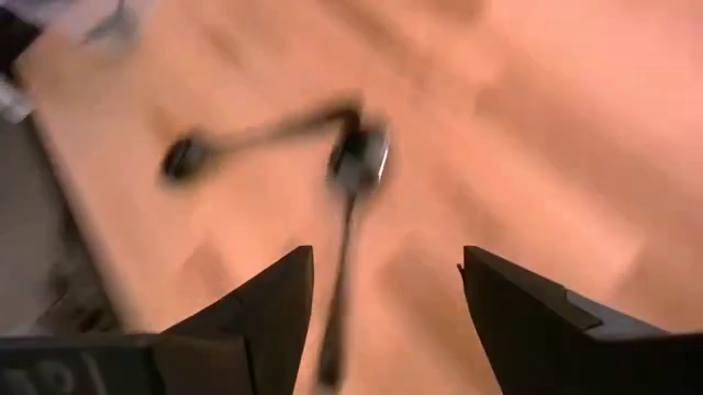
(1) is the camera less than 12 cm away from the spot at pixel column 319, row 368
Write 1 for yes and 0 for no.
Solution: 0
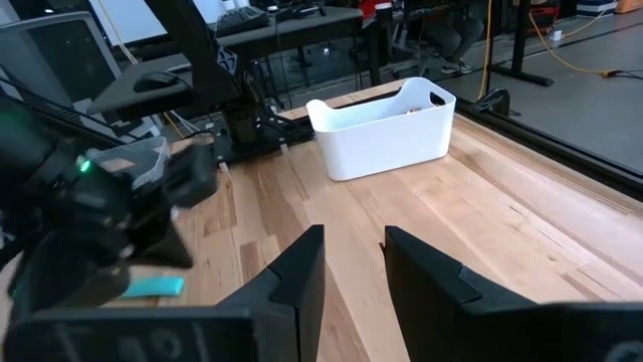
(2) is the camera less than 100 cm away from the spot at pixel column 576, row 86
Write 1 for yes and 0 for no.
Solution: 0
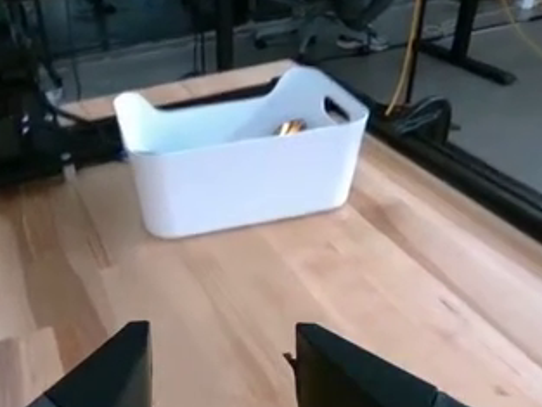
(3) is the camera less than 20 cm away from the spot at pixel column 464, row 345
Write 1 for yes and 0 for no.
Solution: 0
